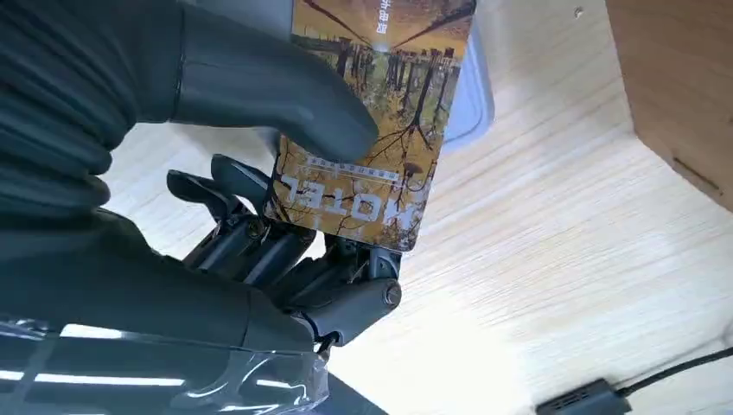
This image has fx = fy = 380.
Q: What's the distance to the spot at pixel 680,285 from the camera position?
A: It's about 25.5 centimeters away.
Q: Camera-to-spot at pixel 441,258 range?
A: Approximately 22.5 centimeters.
Q: What's the depth of the spot at pixel 400,385 in this frame?
A: Looks like 32.0 centimeters.
Q: In terms of depth, which comes first from the camera: the spot at pixel 448,264 or the spot at pixel 406,379?
A: The spot at pixel 448,264.
Q: Depth reading at the spot at pixel 479,238?
A: Around 21.6 centimeters.
